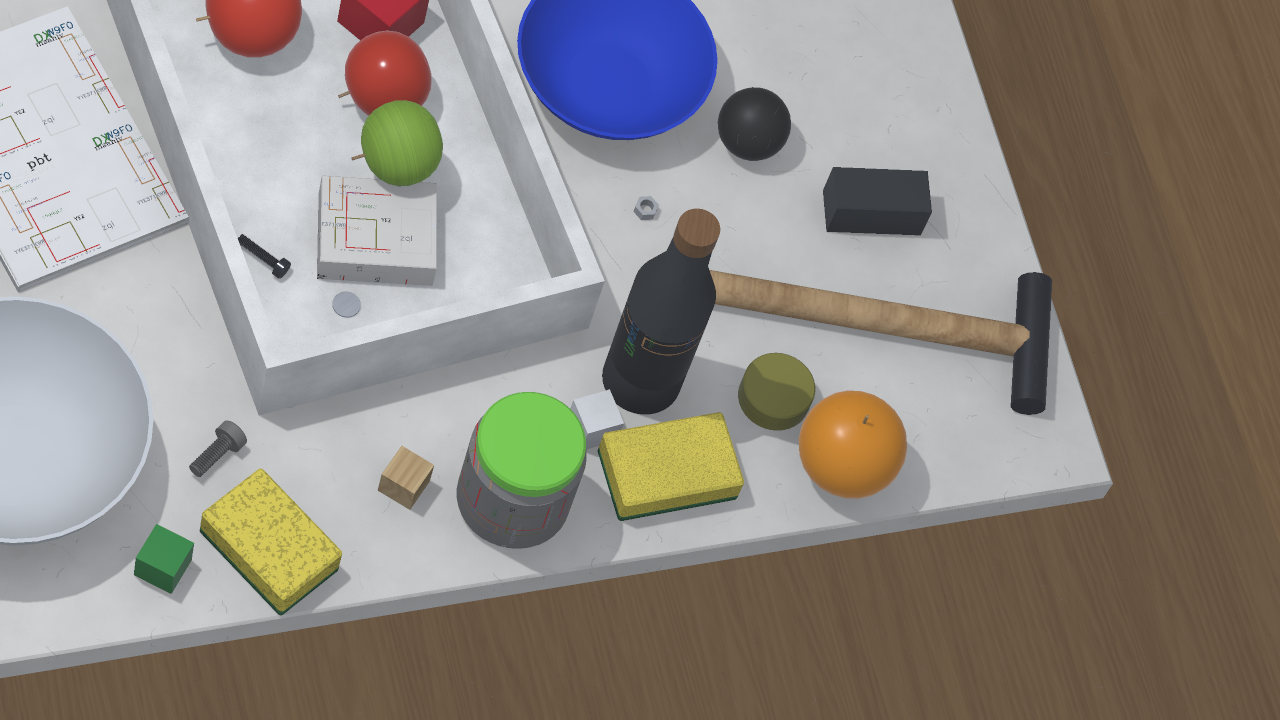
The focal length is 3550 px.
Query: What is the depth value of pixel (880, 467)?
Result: 8.5 feet
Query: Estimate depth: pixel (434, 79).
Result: 9.0 feet
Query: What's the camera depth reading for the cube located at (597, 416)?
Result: 8.5 feet
